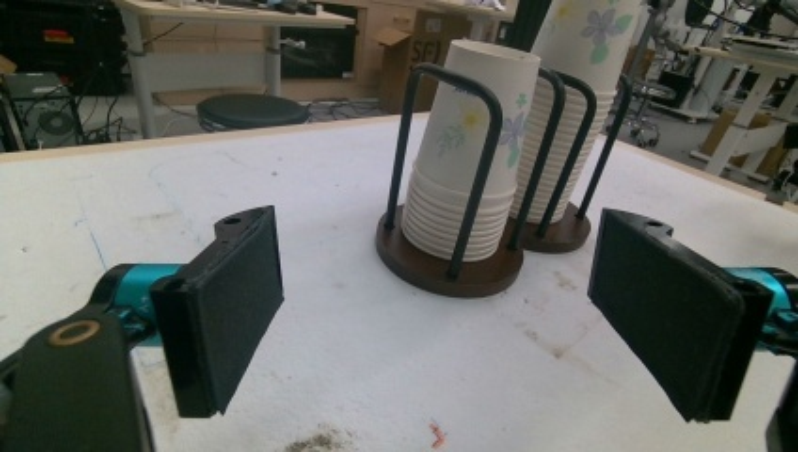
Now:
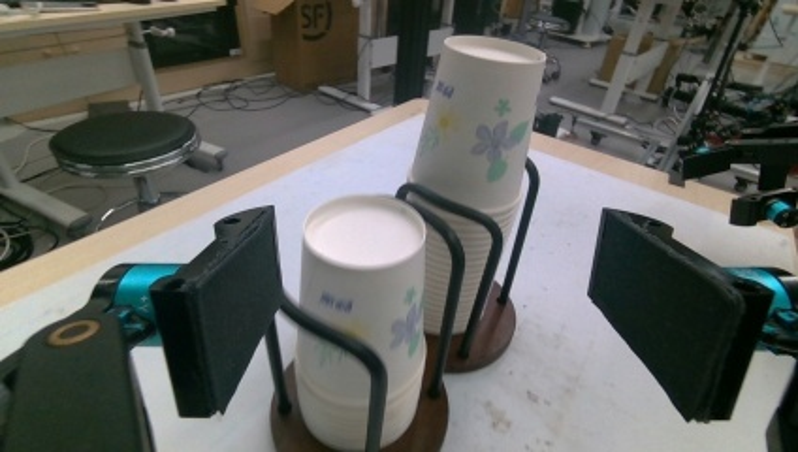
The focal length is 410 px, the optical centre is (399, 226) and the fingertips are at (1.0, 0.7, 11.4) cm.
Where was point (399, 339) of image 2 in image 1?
[505, 140]
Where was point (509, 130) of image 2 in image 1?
[615, 18]
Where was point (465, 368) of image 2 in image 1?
[540, 246]
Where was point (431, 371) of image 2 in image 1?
[512, 229]
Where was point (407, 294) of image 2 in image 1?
[519, 98]
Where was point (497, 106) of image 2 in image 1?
out of view
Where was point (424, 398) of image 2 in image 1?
[503, 246]
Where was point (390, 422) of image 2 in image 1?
[476, 239]
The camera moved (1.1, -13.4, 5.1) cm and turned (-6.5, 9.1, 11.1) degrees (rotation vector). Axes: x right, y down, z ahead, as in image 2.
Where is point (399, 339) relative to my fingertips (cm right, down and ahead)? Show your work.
Match in image 1: (505, 140)
Lens distortion: small
Without the rotation = (505, 140) rotated by (6.5, -9.1, -11.1) degrees = (417, 80)
Shift in y = 80 - 339 = -259 px
Pixels from centre = 80 - 226 = -146 px
Depth = (focal length × move down - pixels from centre × move ahead) / shift = (410 × (-13.4) - (-146) × 5.1) / (-259) = (-5494 - (-744.6)) / (-259) = -4749.4 / (-259) = 18.3 cm
Right of the camera = (x - centre x) × depth / focal length = (399 - 399) × 18.3 / 410 = 0.0 cm
Down from the camera = (y - centre y) × depth / focal length = (339 - 226) × 18.3 / 410 = 5.0 cm
Offset = (right, down, depth) - fingertips = (0.0, 5.0, 18.3) - (1.0, 0.7, 11.4) = (-1.0, 4.3, 6.9) cm
Between the fingers? no
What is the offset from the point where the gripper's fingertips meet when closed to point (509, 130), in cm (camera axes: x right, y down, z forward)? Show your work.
Match in image 1: (615, 18)
Lens distortion: small
Without the rotation = (615, 18) rotated by (6.5, -9.1, -11.1) degrees = (502, -62)
Shift in y = -62 - 130 = -192 px
Pixels from centre = -62 - 226 = -288 px
Depth = (focal length × move down - pixels from centre × move ahead) / shift = (410 × (-13.4) - (-288) × 5.1) / (-192) = (-5494 - (-1468.8)) / (-192) = -4025.2 / (-192) = 21.0 cm
Right of the camera = (x - centre x) × depth / focal length = (509 - 399) × 21.0 / 410 = 5.6 cm
Down from the camera = (y - centre y) × depth / focal length = (130 - 226) × 21.0 / 410 = -4.9 cm
Offset = (right, down, depth) - fingertips = (5.6, -4.9, 21.0) - (1.0, 0.7, 11.4) = (4.6, -5.6, 9.6) cm
Between the fingers? no
